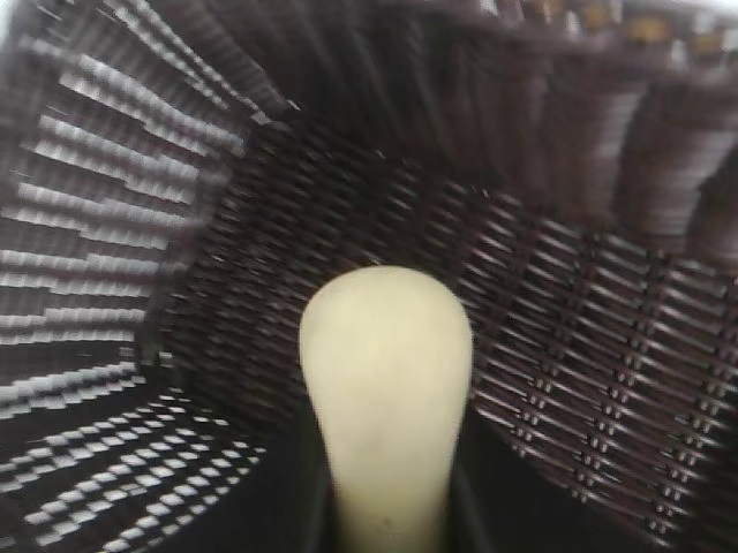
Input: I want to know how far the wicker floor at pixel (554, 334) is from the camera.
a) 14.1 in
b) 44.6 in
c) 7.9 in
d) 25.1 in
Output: c
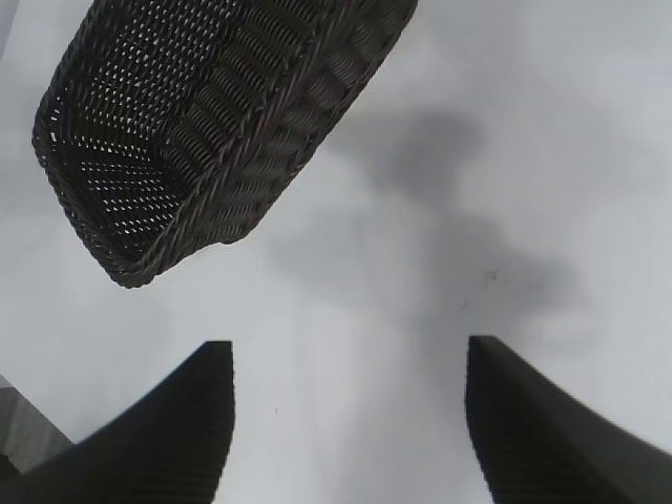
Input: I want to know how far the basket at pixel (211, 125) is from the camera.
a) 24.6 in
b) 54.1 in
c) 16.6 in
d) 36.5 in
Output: c
